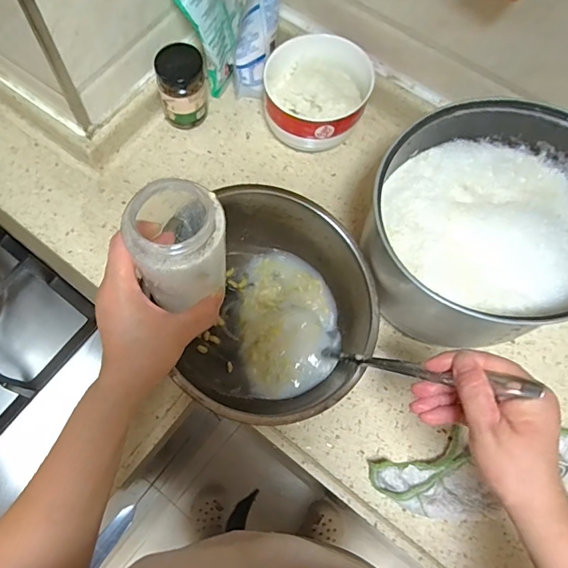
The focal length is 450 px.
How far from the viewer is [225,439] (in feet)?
3.99

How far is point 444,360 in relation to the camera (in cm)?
36.5

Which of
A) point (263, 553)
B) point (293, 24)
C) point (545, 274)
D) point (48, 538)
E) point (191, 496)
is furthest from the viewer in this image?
point (191, 496)

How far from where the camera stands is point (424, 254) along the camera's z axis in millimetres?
469

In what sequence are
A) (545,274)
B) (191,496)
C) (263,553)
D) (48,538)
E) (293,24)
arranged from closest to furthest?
(48,538) → (263,553) → (545,274) → (293,24) → (191,496)

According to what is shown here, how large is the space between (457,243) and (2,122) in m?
0.63

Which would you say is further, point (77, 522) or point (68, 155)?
point (68, 155)

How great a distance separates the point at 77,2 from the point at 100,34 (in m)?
0.05

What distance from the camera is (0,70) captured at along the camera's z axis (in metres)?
0.59

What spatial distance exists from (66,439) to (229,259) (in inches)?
10.72

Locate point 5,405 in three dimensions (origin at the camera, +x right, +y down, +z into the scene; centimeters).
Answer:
(-31.8, 13.8, 46.0)

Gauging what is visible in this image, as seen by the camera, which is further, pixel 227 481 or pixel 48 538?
pixel 227 481

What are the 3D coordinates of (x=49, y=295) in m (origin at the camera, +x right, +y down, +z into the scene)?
(-0.290, 0.015, 0.518)

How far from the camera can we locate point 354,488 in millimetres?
473

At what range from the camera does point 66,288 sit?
0.52 metres

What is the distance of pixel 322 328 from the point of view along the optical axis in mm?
512

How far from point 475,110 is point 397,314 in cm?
21.3

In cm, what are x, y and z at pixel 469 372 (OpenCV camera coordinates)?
(13.3, 6.7, 34.6)

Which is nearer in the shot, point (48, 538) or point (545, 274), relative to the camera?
point (48, 538)

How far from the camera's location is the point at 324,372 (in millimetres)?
481

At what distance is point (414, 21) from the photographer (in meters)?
0.58

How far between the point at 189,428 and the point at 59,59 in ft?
2.91

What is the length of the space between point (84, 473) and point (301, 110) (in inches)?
20.18
